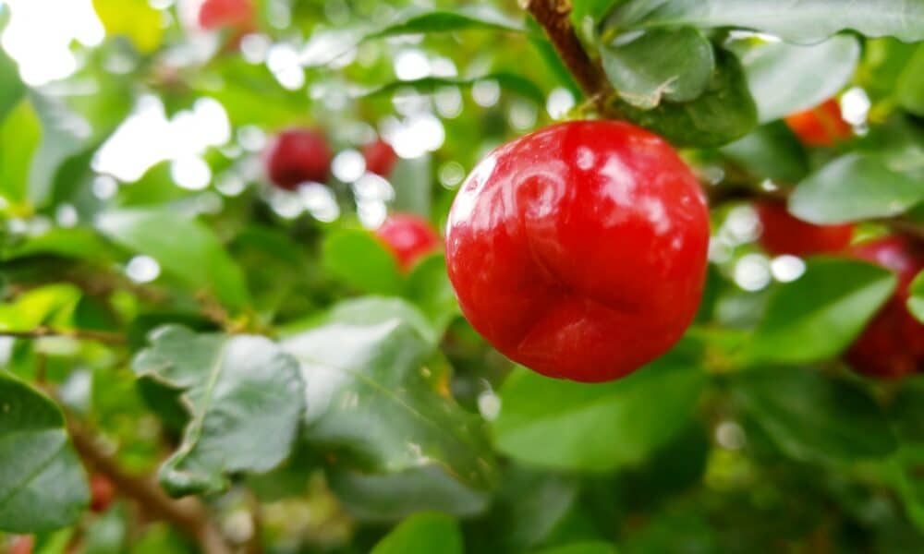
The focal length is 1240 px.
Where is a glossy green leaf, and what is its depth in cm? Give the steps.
Pixel: (385, 398)
Opposite edges: (308, 330), (489, 488)
Apparent span = sqrt((489 - 308)^2 + (488 - 330)^2) = 240 px
Physical span: about 2.8 cm
Depth = focal length * physical span / apparent span = 1240 * 2.8 / 240 = 14.5 cm
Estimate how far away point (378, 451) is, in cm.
13.9
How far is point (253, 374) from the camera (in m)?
0.143
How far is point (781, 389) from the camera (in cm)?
18.0
